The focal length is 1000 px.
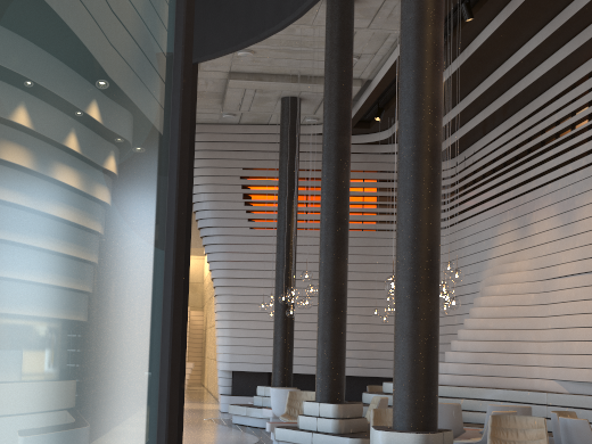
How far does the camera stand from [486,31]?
46.8ft

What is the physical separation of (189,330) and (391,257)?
16624 mm

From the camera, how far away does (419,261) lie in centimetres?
842

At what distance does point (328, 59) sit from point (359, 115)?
21.3ft

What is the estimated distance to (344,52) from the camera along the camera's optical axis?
519 inches

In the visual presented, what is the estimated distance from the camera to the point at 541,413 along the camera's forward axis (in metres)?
14.1

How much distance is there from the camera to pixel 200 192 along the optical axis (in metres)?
21.6

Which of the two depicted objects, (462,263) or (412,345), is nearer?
(412,345)

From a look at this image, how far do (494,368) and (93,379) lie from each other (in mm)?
14366

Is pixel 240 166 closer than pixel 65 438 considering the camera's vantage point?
No

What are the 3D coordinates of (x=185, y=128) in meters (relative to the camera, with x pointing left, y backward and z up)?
(0.20, -1.76, 0.16)

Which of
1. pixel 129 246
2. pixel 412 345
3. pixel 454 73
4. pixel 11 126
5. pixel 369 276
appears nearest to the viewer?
pixel 11 126

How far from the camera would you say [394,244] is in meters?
21.1

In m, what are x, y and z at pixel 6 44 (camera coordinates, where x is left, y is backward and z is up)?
(0.45, -1.54, 0.28)

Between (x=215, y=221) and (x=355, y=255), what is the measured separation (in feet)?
10.1

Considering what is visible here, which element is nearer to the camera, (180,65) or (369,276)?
(180,65)

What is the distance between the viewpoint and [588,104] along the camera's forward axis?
46.4 feet

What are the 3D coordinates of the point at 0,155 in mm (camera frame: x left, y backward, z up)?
(455, -1523, 103)

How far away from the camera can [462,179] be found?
20170 millimetres

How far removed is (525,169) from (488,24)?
2.85 m

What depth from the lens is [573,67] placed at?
564 inches

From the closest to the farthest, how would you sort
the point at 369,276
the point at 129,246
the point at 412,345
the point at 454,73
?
the point at 129,246 < the point at 412,345 < the point at 454,73 < the point at 369,276

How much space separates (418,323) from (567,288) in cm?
647
